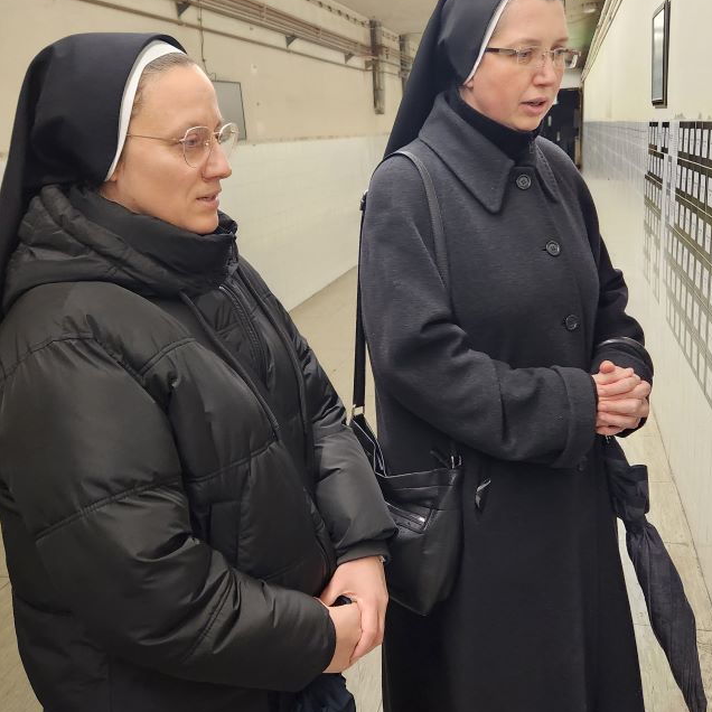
Q1. Tell me which of the jacket hood seen at (113, 249) and the black shoulder bag seen at (418, 489) sits nearer to the lens.
A1. jacket hood

Q2. how long the black shoulder bag seen at (418, 489) in real life
Report lengths in m. Digits only.
A2. 0.69

Q3. which one is more distant the black umbrella seen at (656, 578) or the eyeglasses seen at (200, 142)
A3. black umbrella

Q4. I need the length of the eyeglasses seen at (200, 142). Report lengths in m. Digits only.
A4. 0.14

